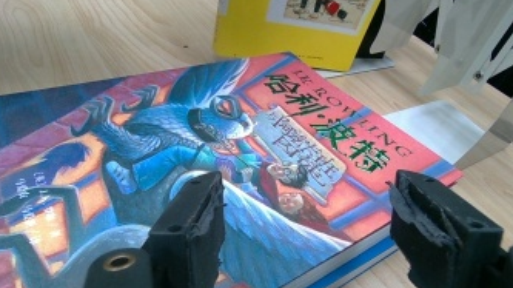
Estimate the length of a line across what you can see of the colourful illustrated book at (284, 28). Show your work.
Physical span ≈ 14.8 cm
Edges: (216, 28), (365, 28)
Apparent span = 365 - 216 = 149 px
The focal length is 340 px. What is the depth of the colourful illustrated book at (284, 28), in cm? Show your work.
Distance from the camera = focal length × physical span / apparent span = 340 × 14.8 / 149 = 33.8 cm
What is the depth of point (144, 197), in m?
0.153
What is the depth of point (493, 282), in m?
0.067
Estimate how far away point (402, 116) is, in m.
0.336
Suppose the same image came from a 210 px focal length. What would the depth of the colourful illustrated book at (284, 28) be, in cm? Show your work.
Distance from the camera = focal length × physical span / apparent span = 210 × 14.8 / 149 = 20.9 cm
